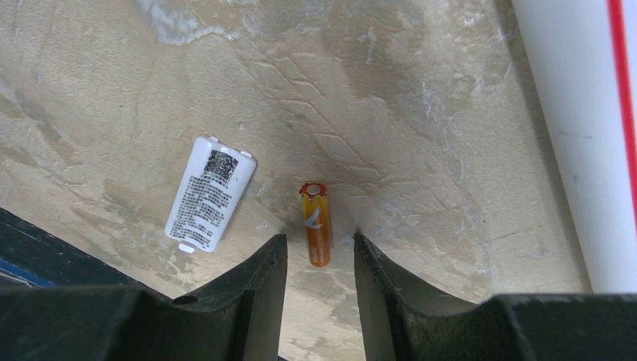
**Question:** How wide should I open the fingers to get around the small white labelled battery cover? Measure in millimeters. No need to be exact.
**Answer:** approx. 23 mm

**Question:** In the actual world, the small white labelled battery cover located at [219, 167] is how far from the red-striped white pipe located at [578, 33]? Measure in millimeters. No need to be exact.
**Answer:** approx. 113 mm

